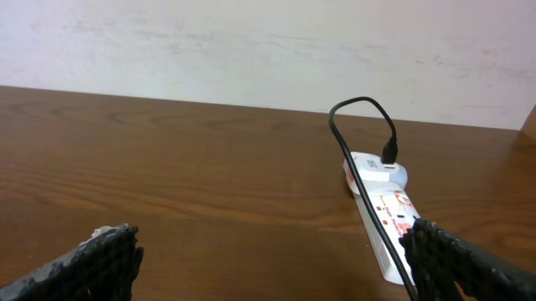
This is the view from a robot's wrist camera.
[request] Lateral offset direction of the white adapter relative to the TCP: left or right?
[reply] right
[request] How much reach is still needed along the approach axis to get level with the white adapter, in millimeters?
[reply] approximately 241 mm
